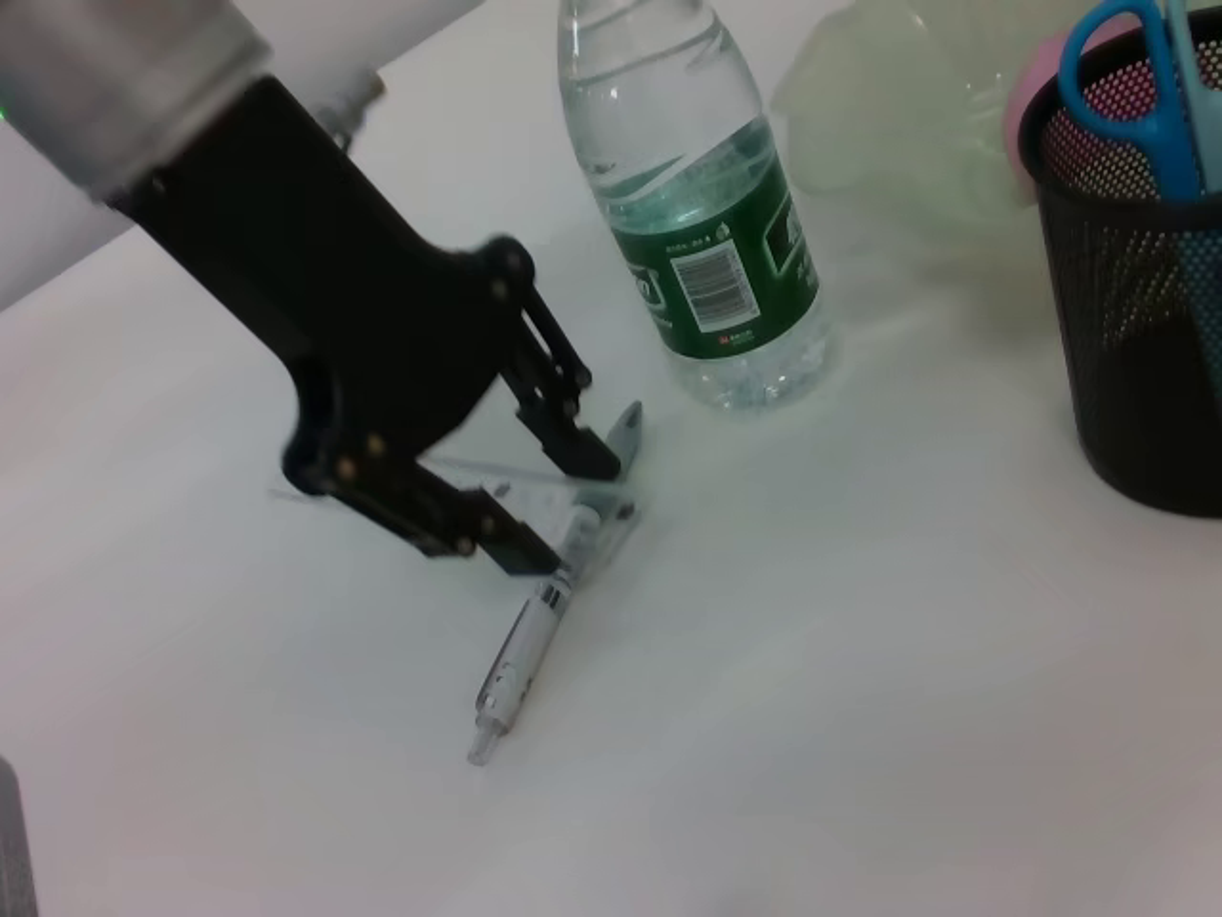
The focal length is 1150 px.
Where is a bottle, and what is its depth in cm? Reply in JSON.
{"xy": [663, 106], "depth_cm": 33.6}
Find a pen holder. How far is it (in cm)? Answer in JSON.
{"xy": [1135, 258], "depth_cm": 26.4}
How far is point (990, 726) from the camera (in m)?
0.292
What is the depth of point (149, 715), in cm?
41.8
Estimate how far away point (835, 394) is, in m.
0.402
